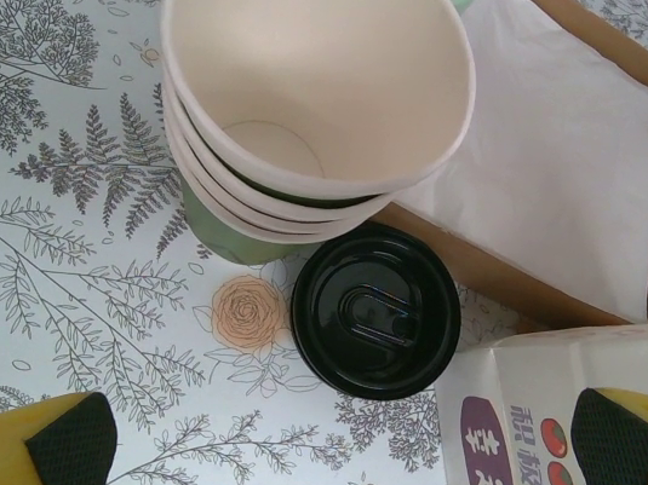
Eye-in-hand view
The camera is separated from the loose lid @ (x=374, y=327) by 26 cm.
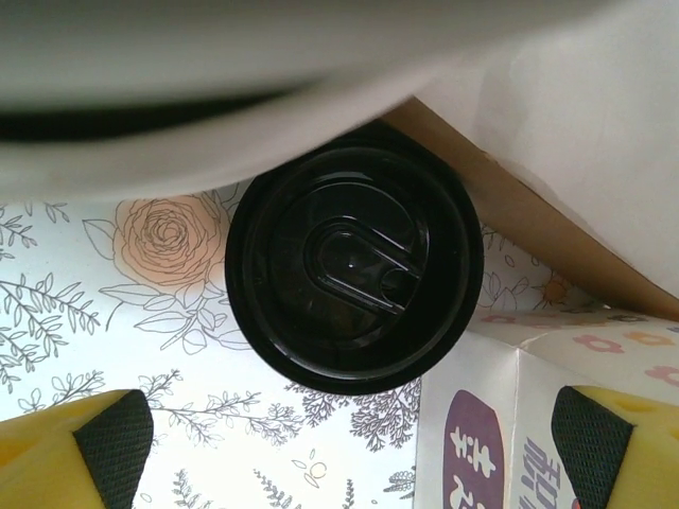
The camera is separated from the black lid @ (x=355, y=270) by 16 cm.
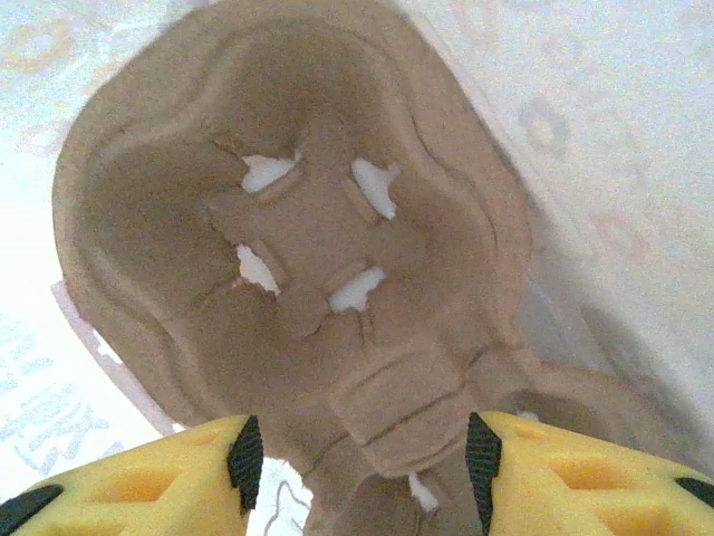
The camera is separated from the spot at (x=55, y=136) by 16 cm.
